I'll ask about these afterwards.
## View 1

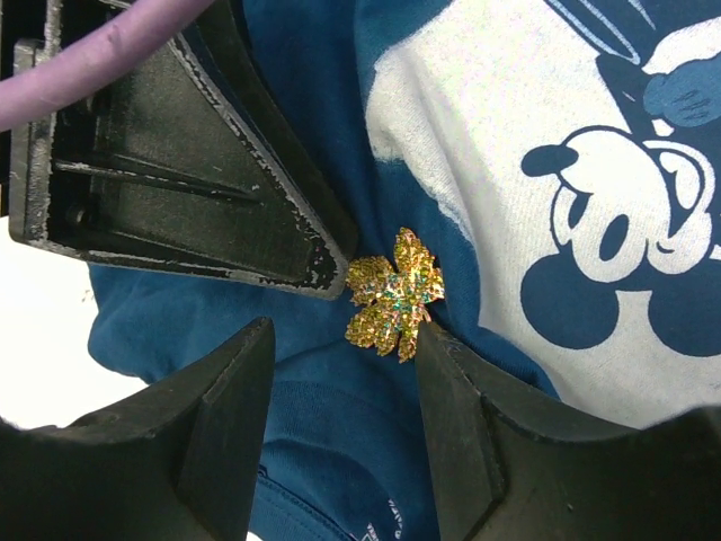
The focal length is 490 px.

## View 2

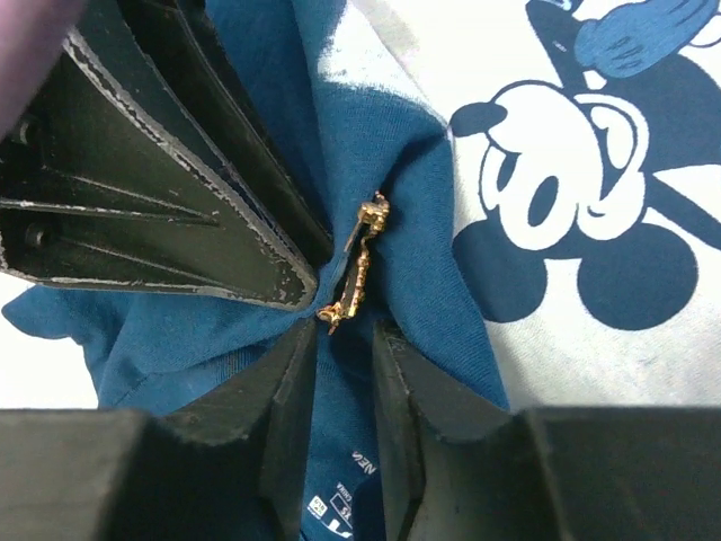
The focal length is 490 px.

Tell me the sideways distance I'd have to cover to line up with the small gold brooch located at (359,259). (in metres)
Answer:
Right by 0.005 m
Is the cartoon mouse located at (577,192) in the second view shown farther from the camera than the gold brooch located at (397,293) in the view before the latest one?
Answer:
No
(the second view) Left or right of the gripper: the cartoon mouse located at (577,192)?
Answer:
Right
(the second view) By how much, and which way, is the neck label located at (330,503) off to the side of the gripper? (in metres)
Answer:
Left by 0.004 m
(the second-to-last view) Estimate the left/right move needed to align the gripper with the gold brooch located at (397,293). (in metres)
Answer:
Right by 0.018 m
